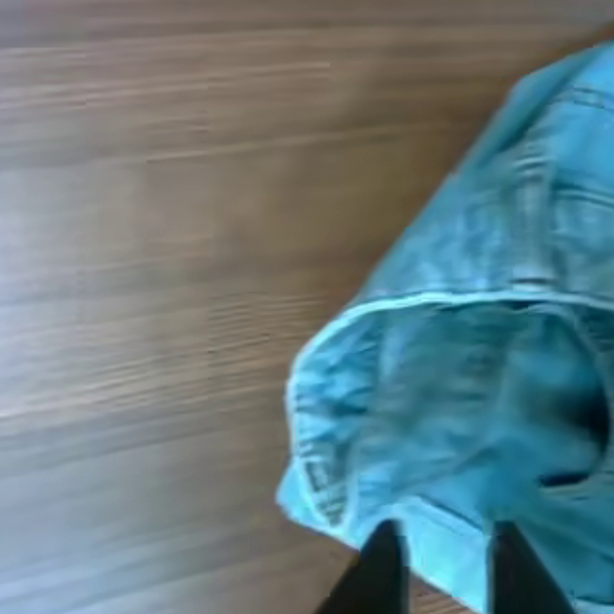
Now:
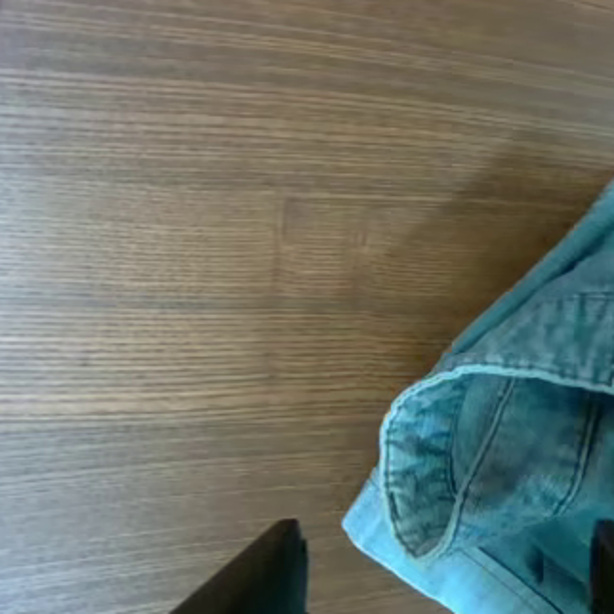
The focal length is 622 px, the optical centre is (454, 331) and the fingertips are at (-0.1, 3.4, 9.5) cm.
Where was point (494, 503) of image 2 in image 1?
[391, 453]
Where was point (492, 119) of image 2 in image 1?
[360, 37]
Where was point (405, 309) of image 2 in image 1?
[301, 264]
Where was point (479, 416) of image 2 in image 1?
[396, 364]
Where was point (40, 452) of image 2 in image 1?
out of view
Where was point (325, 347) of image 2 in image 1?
[219, 318]
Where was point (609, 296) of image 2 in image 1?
[497, 197]
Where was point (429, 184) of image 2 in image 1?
[300, 122]
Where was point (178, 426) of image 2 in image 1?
[78, 423]
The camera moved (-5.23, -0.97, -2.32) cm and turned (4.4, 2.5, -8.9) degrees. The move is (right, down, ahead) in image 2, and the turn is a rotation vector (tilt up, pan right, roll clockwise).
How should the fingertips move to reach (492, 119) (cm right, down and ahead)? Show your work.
In image 1: (360, 37)
Lens distortion: small
Without the rotation = (360, 37) rotated by (-4.4, -2.5, 8.9) degrees = (378, 79)
Shift in x = 378 - 492 = -114 px
Pixels from centre = 378 - 454 = -76 px
Depth = (focal length * move right - pixels from centre * move ahead) / shift = (622 * (-5.23) - (-76) * (-2.32)) / (-114) = (-3253.06 - 176.32) / (-114) = -3429.38 / (-114) = 30.1 cm
Right of the camera = (x - centre x) * depth / focal length = (492 - 454) * 30.1 / 622 = 1.8 cm
Down from the camera = (y - centre y) * depth / focal length = (119 - 331) * 30.1 / 622 = -10.3 cm
From the fingertips = (right, down, depth) - fingertips = (1.8, -10.3, 30.1) - (-0.1, 3.4, 9.5) = (1.9, -13.7, 20.6) cm
Is that point where the fingertips would close? no
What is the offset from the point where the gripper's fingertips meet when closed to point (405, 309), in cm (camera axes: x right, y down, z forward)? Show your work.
In image 1: (301, 264)
Lens distortion: small
Without the rotation = (301, 264) rotated by (-4.4, -2.5, 8.9) degrees = (282, 286)
Shift in x = 282 - 405 = -123 px
Pixels from centre = 282 - 454 = -172 px
Depth = (focal length * move right - pixels from centre * move ahead) / shift = (622 * (-5.23) - (-172) * (-2.32)) / (-123) = (-3253.06 - 399.04) / (-123) = -3652.1 / (-123) = 29.7 cm
Right of the camera = (x - centre x) * depth / focal length = (405 - 454) * 29.7 / 622 = -2.3 cm
Down from the camera = (y - centre y) * depth / focal length = (309 - 331) * 29.7 / 622 = -1.1 cm
From the fingertips = (right, down, depth) - fingertips = (-2.3, -1.1, 29.7) - (-0.1, 3.4, 9.5) = (-2.2, -4.5, 20.2) cm
Is that point where the fingertips would close? no
